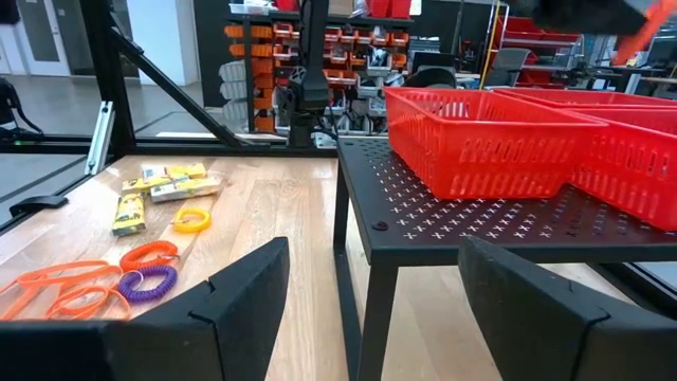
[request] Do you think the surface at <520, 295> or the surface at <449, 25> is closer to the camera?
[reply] The surface at <520, 295>
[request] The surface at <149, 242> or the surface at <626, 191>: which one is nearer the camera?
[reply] The surface at <626, 191>
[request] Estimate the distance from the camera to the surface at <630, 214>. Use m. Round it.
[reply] 0.22 m
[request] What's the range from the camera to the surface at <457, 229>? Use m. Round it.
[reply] 0.20 m
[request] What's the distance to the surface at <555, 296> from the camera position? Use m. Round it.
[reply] 0.07 m
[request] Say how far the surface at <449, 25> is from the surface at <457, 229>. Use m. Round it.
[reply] 4.64 m
